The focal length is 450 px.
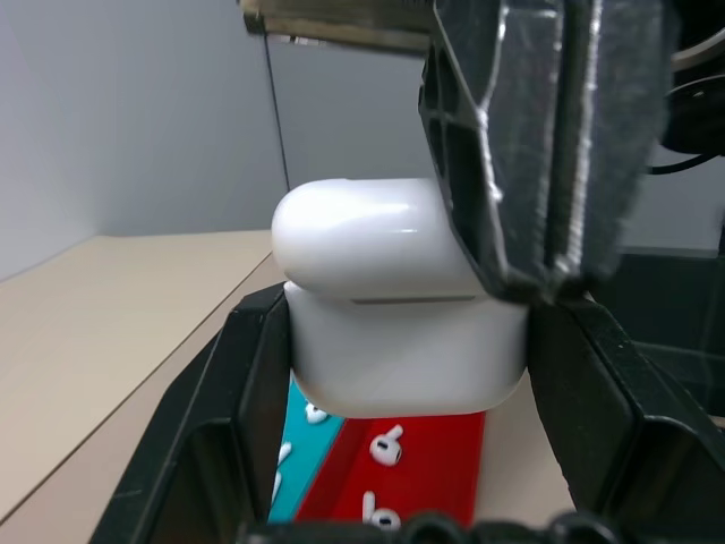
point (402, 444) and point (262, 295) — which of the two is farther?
point (402, 444)

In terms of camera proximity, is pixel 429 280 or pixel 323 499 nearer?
pixel 429 280

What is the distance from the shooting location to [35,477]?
299 mm

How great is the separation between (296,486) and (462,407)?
0.201 meters

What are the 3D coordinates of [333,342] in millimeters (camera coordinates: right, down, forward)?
(-6, 14, 87)

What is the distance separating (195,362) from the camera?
69mm

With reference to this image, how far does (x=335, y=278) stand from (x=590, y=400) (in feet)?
0.142

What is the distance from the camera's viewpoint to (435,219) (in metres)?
0.069

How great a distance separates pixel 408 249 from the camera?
0.069m

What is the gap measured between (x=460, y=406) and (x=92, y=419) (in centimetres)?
36.8

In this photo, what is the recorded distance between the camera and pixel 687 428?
0.056 meters

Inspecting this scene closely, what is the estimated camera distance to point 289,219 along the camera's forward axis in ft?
0.231

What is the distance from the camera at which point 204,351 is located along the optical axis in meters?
0.071

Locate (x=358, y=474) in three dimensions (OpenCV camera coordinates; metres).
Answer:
(-0.004, 0.121, 0.266)

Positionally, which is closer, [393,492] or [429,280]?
[429,280]

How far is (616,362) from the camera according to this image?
0.065 m

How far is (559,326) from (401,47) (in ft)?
0.199

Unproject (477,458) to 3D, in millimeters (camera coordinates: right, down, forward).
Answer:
(66, 109, 259)

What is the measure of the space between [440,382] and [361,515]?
18.6 cm

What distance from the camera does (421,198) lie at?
7.1cm

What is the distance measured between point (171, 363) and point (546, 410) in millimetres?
408
